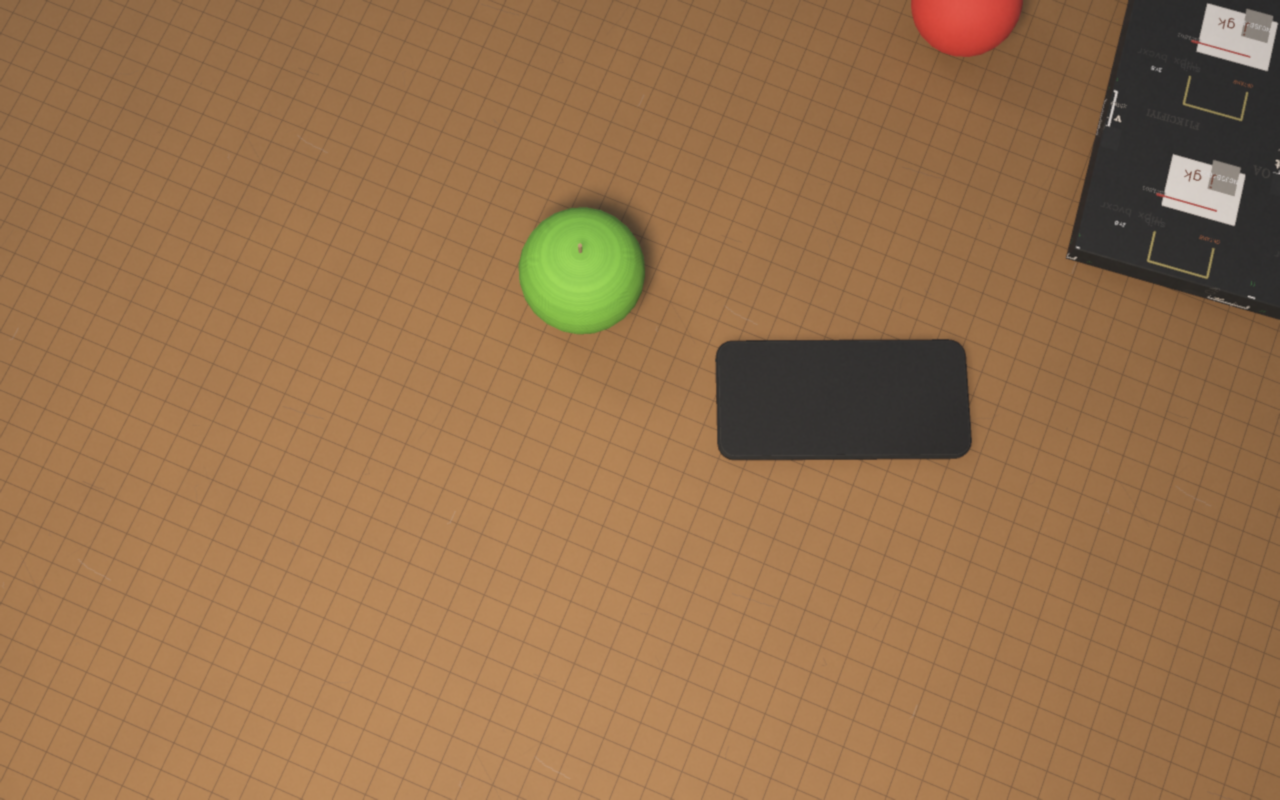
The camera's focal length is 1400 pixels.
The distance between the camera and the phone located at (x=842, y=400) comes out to 87.7 cm.
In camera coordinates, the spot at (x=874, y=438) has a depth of 87.1 cm.
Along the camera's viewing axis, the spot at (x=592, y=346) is 89.2 cm out.
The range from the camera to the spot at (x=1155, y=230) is 89.5 cm.
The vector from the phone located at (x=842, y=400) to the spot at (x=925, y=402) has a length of 5.2 cm.
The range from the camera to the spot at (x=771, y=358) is 88.3 cm.
